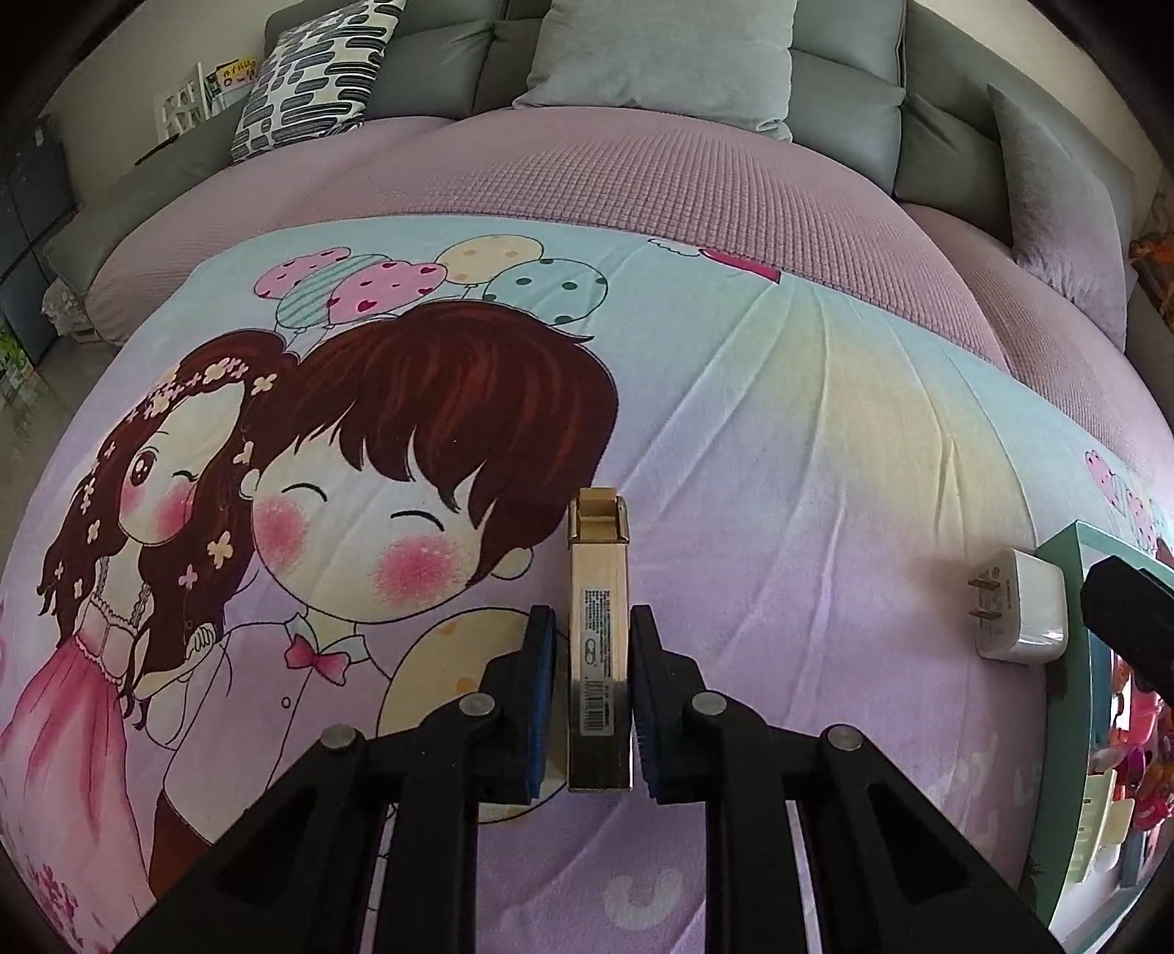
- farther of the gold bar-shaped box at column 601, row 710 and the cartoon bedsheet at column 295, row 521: The cartoon bedsheet
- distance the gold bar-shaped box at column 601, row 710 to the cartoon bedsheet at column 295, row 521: 12 centimetres
